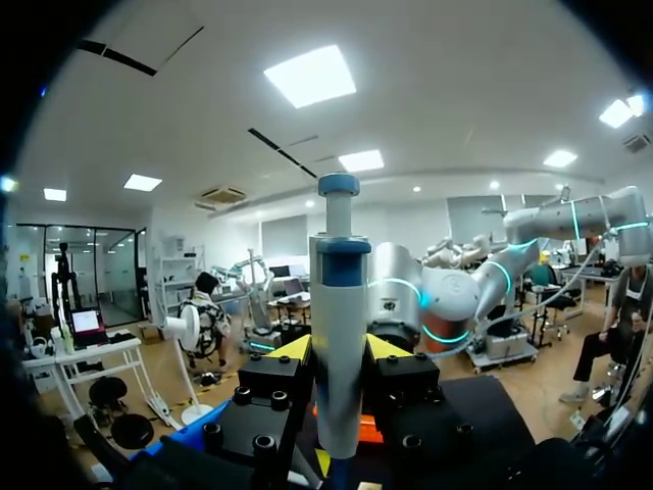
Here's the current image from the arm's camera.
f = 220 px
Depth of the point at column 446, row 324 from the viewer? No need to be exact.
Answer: Approximately 0.3 meters.
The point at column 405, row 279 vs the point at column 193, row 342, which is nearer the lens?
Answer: The point at column 405, row 279.
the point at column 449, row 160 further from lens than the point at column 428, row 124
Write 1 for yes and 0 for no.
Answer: 1
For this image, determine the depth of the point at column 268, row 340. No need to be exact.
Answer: Approximately 2.4 meters.
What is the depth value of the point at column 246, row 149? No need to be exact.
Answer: Approximately 2.3 meters.
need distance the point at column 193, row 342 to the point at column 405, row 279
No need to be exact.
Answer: Approximately 1.5 meters.
